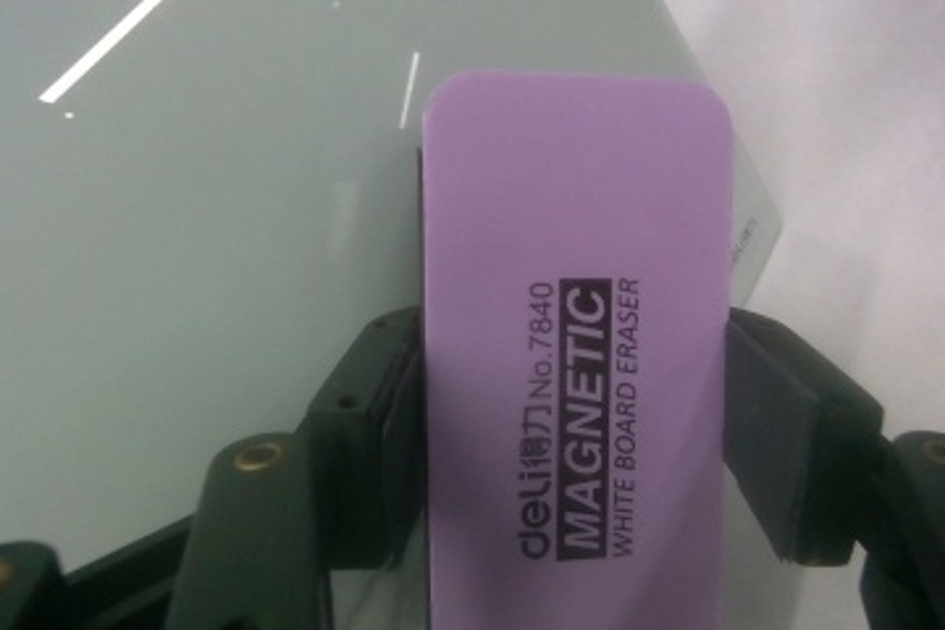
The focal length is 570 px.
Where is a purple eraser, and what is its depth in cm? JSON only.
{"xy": [578, 164], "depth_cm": 8.3}
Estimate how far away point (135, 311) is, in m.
0.092
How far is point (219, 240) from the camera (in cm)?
9.8
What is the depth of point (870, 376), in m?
0.155
